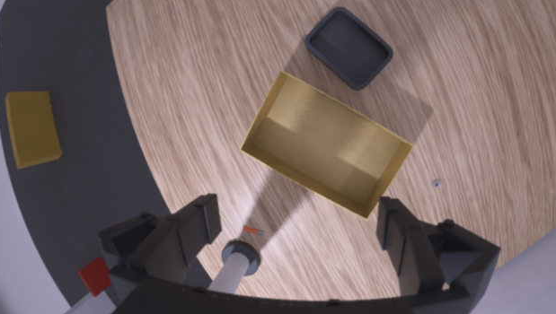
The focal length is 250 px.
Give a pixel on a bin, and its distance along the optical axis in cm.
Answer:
[325, 145], 45.7 cm

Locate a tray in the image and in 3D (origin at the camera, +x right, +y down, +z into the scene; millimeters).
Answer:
[348,47], at (125, -200, 413)

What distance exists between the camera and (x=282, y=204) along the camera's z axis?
50.2 centimetres

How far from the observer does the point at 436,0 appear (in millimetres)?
353

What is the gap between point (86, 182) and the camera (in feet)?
5.49

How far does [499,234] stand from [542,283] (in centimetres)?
18.4

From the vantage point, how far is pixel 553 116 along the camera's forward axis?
321 millimetres

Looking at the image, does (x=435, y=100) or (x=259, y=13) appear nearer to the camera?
(x=435, y=100)

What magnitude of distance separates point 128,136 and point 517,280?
196.9 centimetres

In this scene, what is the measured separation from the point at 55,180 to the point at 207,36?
2566 mm

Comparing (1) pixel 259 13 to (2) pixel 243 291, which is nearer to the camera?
(1) pixel 259 13

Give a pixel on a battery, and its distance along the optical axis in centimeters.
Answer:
(252, 231), 51.8 centimeters

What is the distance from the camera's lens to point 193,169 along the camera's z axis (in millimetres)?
532

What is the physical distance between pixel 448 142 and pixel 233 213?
47.1 cm

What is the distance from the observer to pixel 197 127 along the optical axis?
1.678ft

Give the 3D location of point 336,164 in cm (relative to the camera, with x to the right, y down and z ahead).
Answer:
(10.9, 1.5, 45.9)

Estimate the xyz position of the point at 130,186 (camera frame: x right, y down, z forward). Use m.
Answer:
(-1.032, 0.211, 1.539)

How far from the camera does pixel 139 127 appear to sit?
0.55 meters

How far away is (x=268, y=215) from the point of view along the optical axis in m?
0.51
